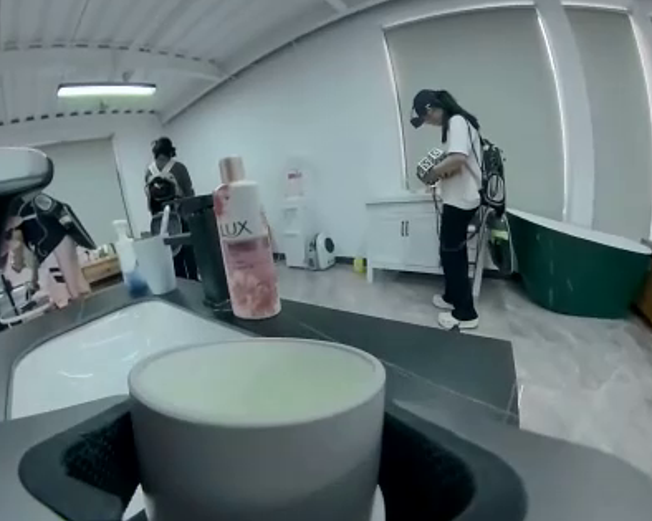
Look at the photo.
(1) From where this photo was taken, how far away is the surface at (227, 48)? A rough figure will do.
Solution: about 9 ft
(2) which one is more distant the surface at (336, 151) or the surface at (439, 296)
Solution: the surface at (336, 151)
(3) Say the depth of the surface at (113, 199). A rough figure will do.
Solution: about 12 ft
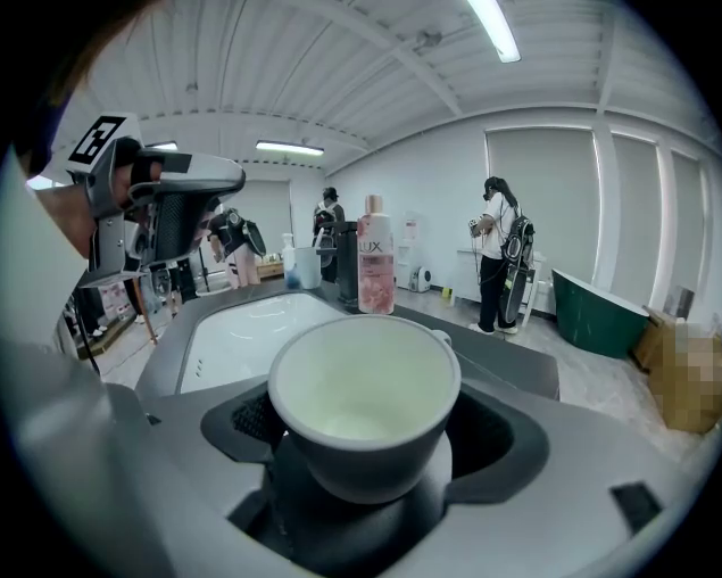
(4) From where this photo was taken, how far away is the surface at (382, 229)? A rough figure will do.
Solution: about 1 ft
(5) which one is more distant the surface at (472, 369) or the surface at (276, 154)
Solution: the surface at (276, 154)
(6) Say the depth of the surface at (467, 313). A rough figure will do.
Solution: about 7 ft
